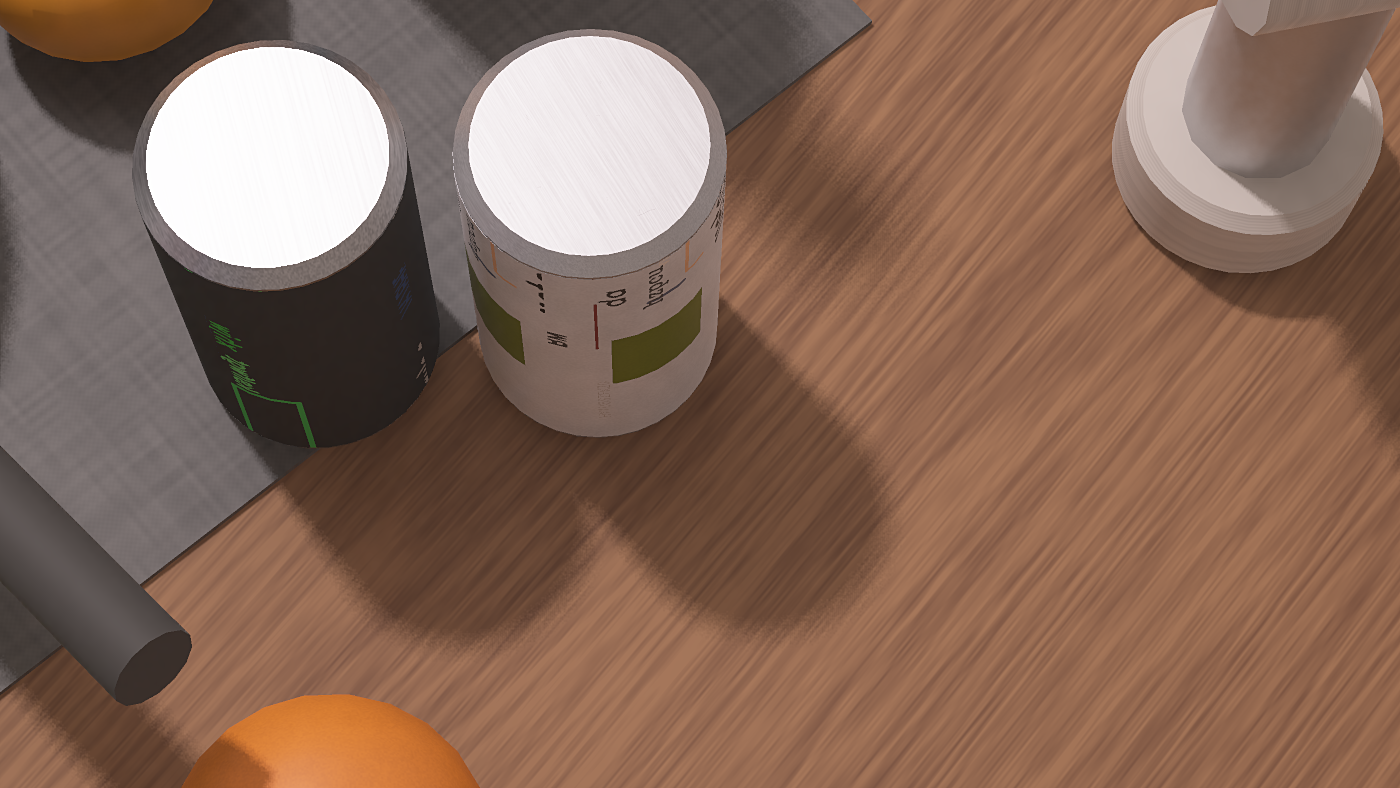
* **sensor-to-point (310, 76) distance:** 70.1 cm.
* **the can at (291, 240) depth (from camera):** 68.6 cm.
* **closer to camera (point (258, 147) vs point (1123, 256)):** Point (258, 147).
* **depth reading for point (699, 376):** 79.5 cm.
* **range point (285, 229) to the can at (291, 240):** 0.3 cm.
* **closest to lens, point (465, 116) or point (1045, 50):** Point (465, 116).
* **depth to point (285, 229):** 68.7 cm.
